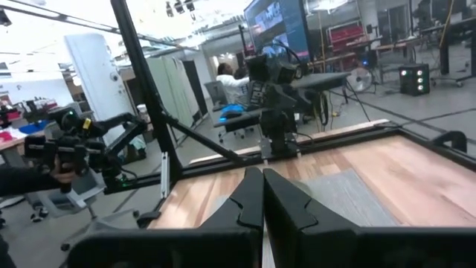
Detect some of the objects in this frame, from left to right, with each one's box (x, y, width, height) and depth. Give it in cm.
1. gray chair: [35, 123, 104, 128], 187.9 cm
2. gray mat: [213, 169, 186, 57], 51.7 cm
3. blue object: [219, 104, 26, 18], 140.5 cm
4. large monitor: [245, 0, 67, 63], 133.9 cm
5. round fan: [347, 67, 27, 25], 451.5 cm
6. black speaker box: [399, 64, 31, 32], 363.6 cm

